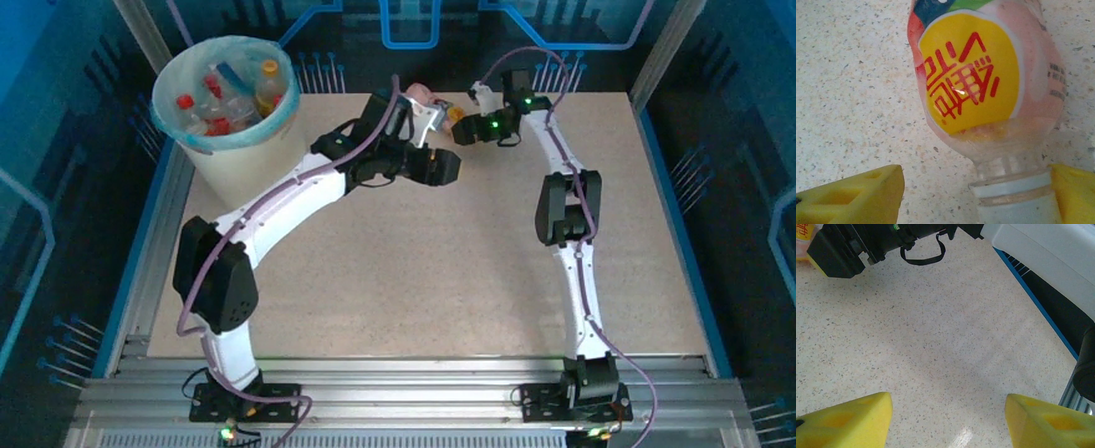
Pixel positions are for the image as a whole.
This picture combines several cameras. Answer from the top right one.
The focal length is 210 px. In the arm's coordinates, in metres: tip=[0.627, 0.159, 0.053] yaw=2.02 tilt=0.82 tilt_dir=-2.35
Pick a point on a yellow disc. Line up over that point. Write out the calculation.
Yellow disc: at (969, 77)
Going straight down, the gripper lands at: (993, 171)
Offset right in the image ≈ 0.012 m, after correcting for the viewing angle (in raw pixels, the point is left of the landing spot)
Offset up in the image ≈ 0.031 m
Image right, in the arm's axes = (cos(yaw), sin(yaw)) = (cos(2.02), sin(2.02)) = (-0.434, 0.901)
Image up, in the arm's axes = (-sin(yaw), cos(yaw)) = (-0.901, -0.434)
Move = offset right × image right + offset up × image up = 0.012 × (-0.434, 0.901) + 0.031 × (-0.901, -0.434) = (-0.033, -0.003) m
Target = tip + move = (0.627, 0.159) + (-0.033, -0.003) = (0.594, 0.156) m
Length of the move = √((-0.033)² + (-0.003)²) = 0.033 m
Lined up to begin with (within 0.02 m)? 0.033 ≥ 0.02, so no
